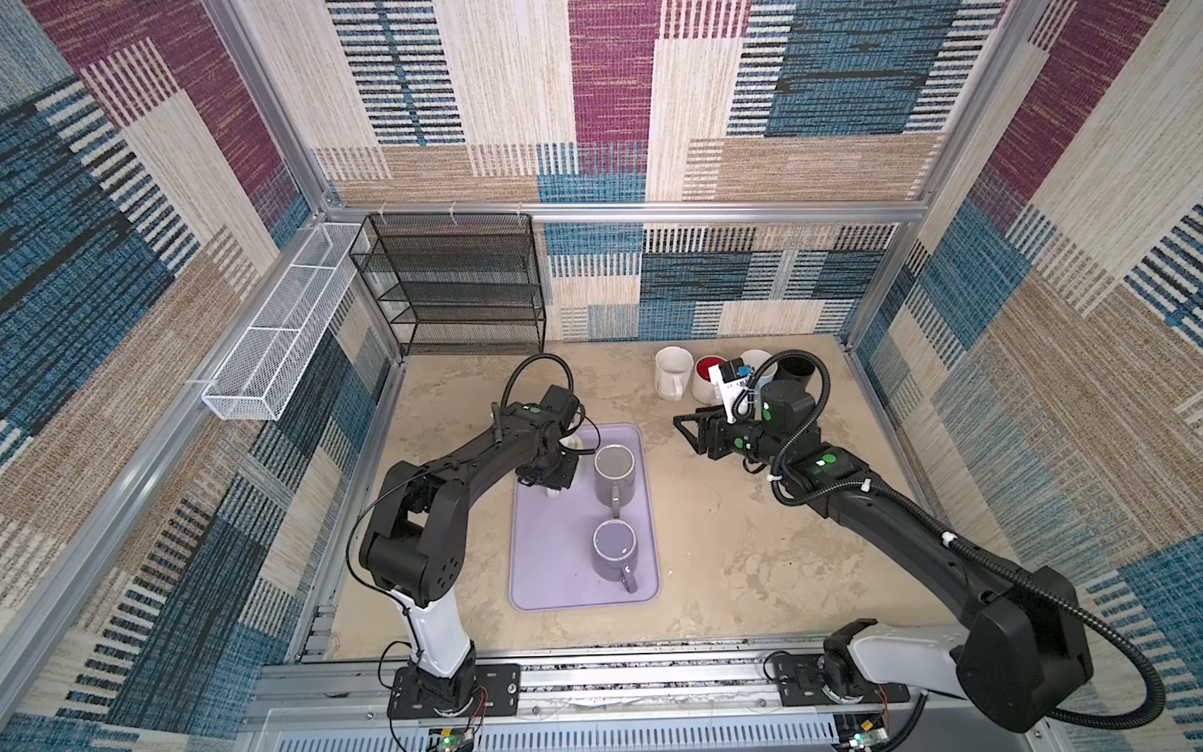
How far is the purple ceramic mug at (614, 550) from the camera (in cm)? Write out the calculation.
Physical size ≈ 10.7 cm
Edge pixels: (614, 517), (614, 582)
Size in pixels = 582 − 517 = 65 px
Focal length ≈ 480 px
Depth = focal length × physical size ÷ size in pixels = 480 × 10.7 ÷ 65 = 79.0 cm
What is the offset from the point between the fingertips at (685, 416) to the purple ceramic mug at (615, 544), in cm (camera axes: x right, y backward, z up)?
-11.9, -0.4, -21.9
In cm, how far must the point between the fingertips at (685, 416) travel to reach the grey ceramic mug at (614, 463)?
16.9
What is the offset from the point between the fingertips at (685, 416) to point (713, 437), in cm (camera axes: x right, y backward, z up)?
2.5, 9.9, -2.6
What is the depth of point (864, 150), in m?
0.896
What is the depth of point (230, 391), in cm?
68.0
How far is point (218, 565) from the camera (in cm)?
69.5
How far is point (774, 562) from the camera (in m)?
0.880
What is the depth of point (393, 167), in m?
0.898
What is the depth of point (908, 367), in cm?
105.2
